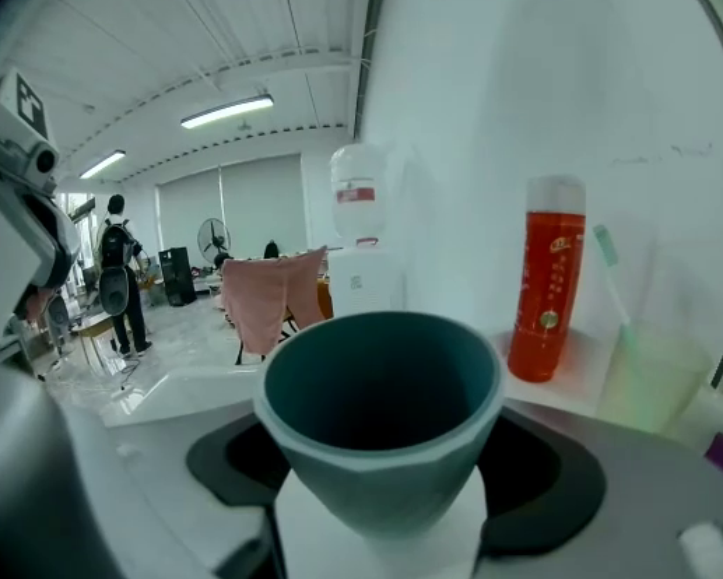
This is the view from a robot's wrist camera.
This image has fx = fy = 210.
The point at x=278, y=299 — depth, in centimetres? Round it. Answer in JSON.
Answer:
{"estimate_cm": 115}
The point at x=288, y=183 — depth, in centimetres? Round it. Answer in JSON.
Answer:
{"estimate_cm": 350}
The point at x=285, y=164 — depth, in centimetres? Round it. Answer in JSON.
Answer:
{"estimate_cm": 340}
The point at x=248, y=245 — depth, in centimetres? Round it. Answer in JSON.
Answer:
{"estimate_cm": 377}
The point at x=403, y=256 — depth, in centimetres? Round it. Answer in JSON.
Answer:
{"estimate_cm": 106}
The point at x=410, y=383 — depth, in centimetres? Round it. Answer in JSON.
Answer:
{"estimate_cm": 9}
